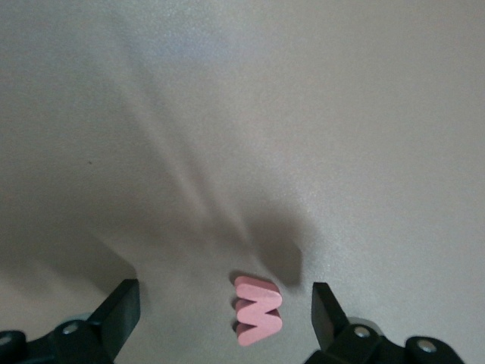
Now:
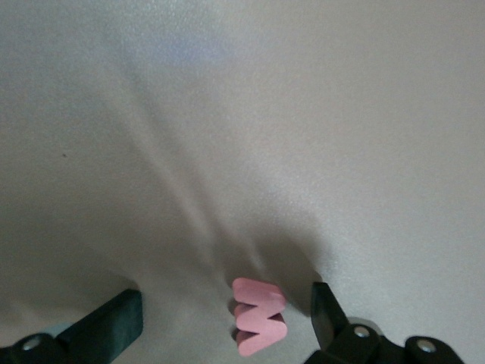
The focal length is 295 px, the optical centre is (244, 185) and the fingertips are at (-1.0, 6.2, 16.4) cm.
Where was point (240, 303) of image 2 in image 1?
[240, 299]
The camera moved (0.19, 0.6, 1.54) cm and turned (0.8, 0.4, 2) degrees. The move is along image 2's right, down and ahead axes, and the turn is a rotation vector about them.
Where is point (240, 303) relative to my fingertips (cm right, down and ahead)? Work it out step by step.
Match in image 1: (240, 299)
Lens distortion: small
With the camera's turn undone = (240, 299) rotated by (-0.8, -0.4, -2) degrees = (242, 304)
Disparity in x = 242 - 240 = 2 px, too small to triangulate
Depth ~ 13.9 cm
Right of the camera = (x - centre x) * depth / focal length = (240 - 244) * 13.9 / 295 = -0.2 cm
Down from the camera = (y - centre y) * depth / focal length = (303 - 185) * 13.9 / 295 = 5.6 cm
Offset = (right, down, depth) - fingertips = (-0.2, 5.6, 13.9) - (-1.0, 6.2, 16.4) = (0.8, -0.6, -2.5) cm
Between the fingers? yes
